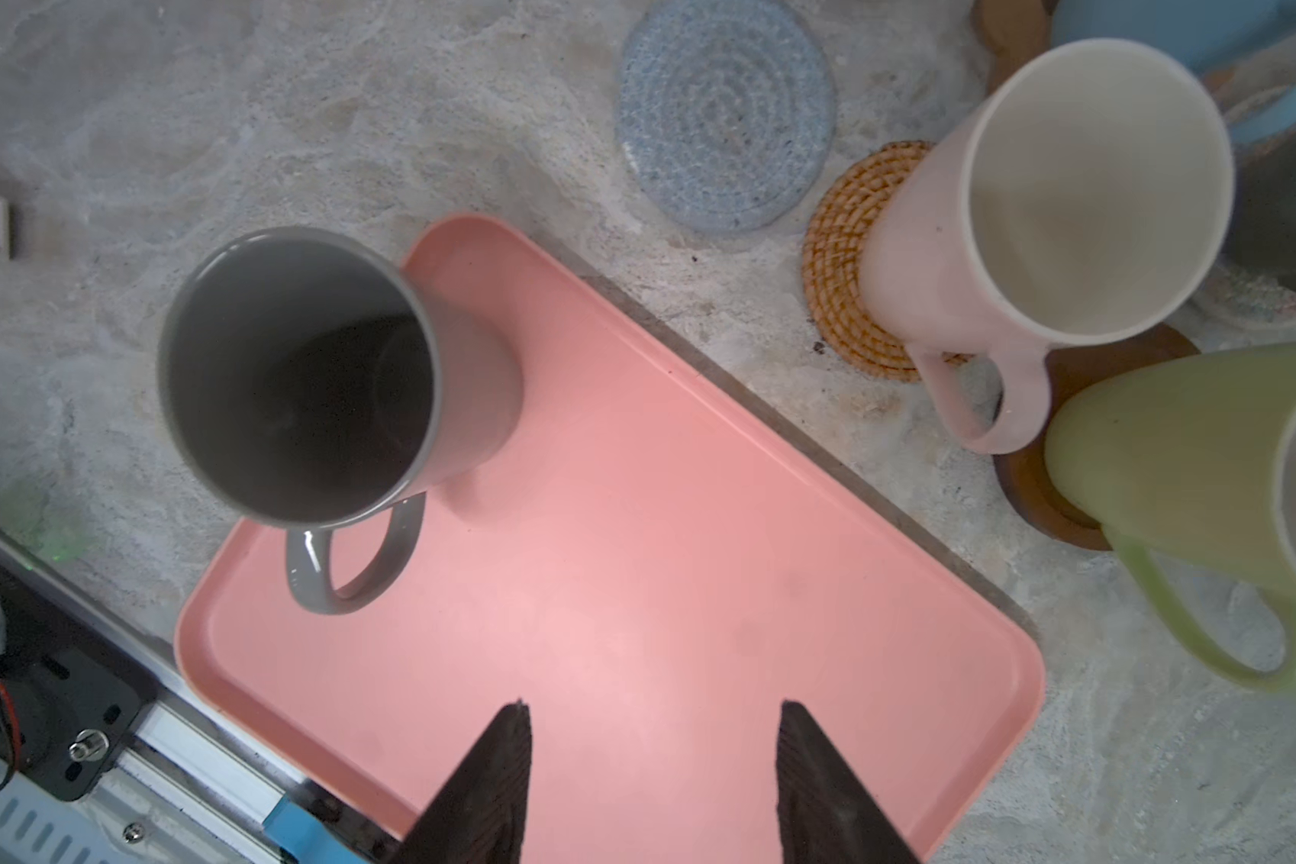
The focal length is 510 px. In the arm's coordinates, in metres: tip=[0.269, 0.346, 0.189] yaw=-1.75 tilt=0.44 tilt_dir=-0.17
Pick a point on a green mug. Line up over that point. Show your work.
Green mug: at (1195, 456)
Where the gripper would land: (638, 534)
Error right in the picture ≈ 0.195 m
Error up in the picture ≈ 0.042 m
Picture right, in the arm's axes = (cos(yaw), sin(yaw)) = (cos(-1.75), sin(-1.75)) = (-0.178, -0.984)
Picture up, in the arm's axes = (-sin(yaw), cos(yaw)) = (0.984, -0.178)
Move = error right · picture right + error up · picture up = 0.195 · (-0.178, -0.984) + 0.042 · (0.984, -0.178) = (0.007, -0.199) m
Target = tip + move = (0.269, 0.346) + (0.007, -0.199) = (0.276, 0.147) m
Distance to move = √(0.007² + (-0.199)²) = 0.199 m
Already lined up (within 0.02 m)? 0.199 ≥ 0.02, so no
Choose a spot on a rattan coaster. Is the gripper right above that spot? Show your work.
Rattan coaster: at (838, 281)
Where the gripper would land: (638, 534)
Error right in the picture ≈ 0.100 m
Error up in the picture ≈ 0.119 m
Picture right, in the arm's axes = (cos(yaw), sin(yaw)) = (cos(-1.75), sin(-1.75)) = (-0.178, -0.984)
Picture up, in the arm's axes = (-sin(yaw), cos(yaw)) = (0.984, -0.178)
Move = error right · picture right + error up · picture up = 0.100 · (-0.178, -0.984) + 0.119 · (0.984, -0.178) = (0.099, -0.120) m
Target = tip + move = (0.269, 0.346) + (0.099, -0.120) = (0.368, 0.226) m
Distance to move = √(0.099² + (-0.120)²) = 0.156 m
Lined up (within 0.02 m)? 0.156 ≥ 0.02, so no
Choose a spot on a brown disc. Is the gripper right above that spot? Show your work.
Brown disc: at (1033, 491)
Where the gripper would land: (638, 534)
Error right in the picture ≈ 0.198 m
Error up in the picture ≈ 0.021 m
Picture right, in the arm's axes = (cos(yaw), sin(yaw)) = (cos(-1.75), sin(-1.75)) = (-0.178, -0.984)
Picture up, in the arm's axes = (-sin(yaw), cos(yaw)) = (0.984, -0.178)
Move = error right · picture right + error up · picture up = 0.198 · (-0.178, -0.984) + 0.021 · (0.984, -0.178) = (-0.015, -0.199) m
Target = tip + move = (0.269, 0.346) + (-0.015, -0.199) = (0.254, 0.147) m
Distance to move = √((-0.015)² + (-0.199)²) = 0.200 m
Lined up (within 0.02 m)? 0.200 ≥ 0.02, so no
